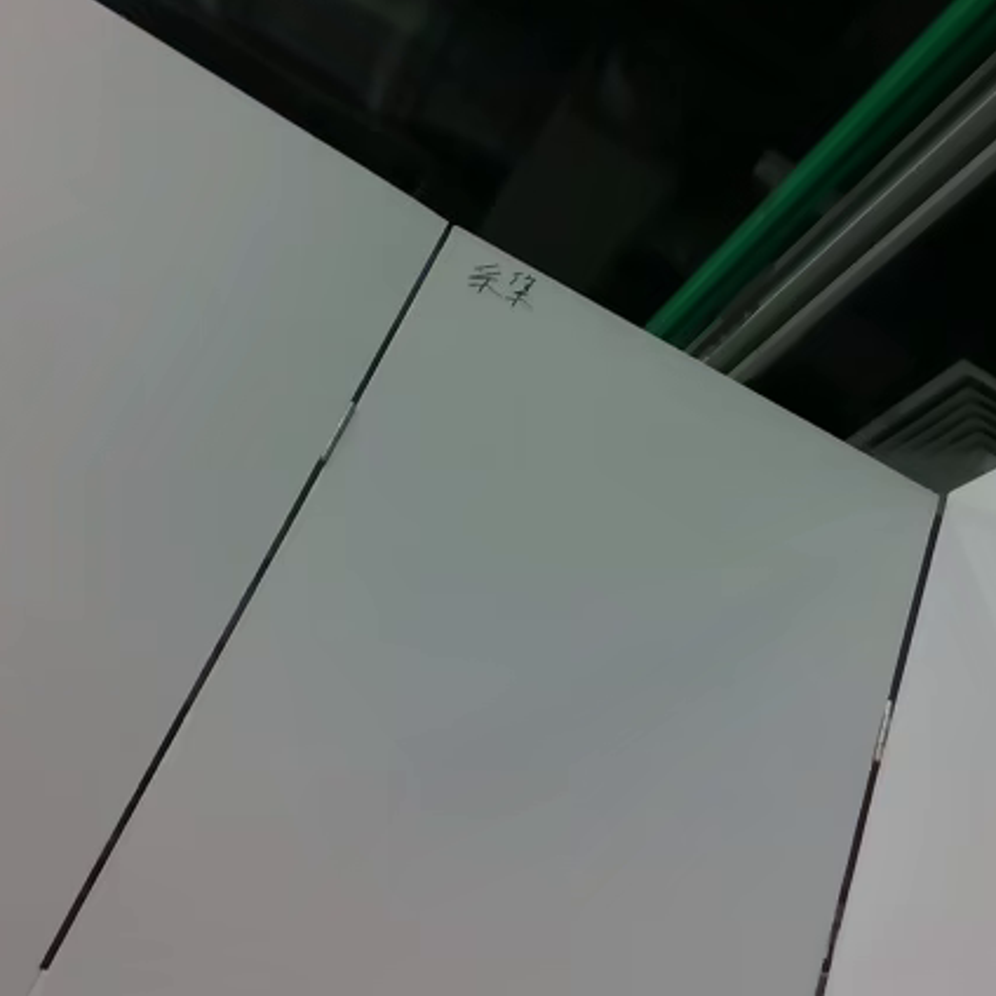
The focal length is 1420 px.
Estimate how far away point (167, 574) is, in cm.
78.7
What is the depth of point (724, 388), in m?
0.988
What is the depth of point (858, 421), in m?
3.050
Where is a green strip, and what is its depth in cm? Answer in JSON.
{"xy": [776, 231], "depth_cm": 251.6}
